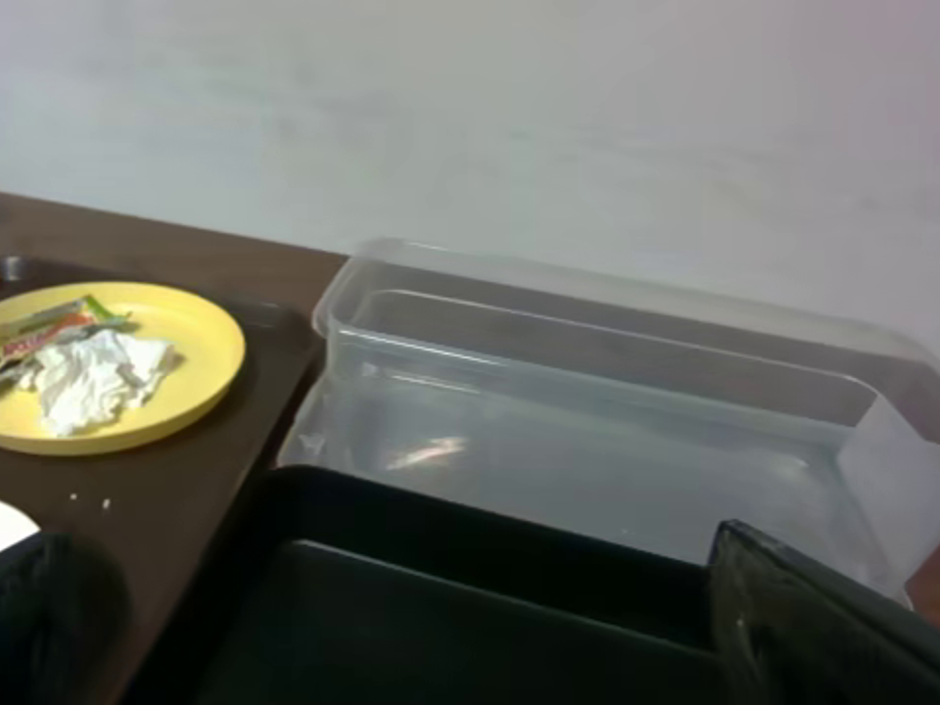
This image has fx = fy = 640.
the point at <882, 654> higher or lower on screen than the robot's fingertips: lower
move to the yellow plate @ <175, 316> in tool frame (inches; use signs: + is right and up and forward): (-6, -4, 14)
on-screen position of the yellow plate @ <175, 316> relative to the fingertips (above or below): above
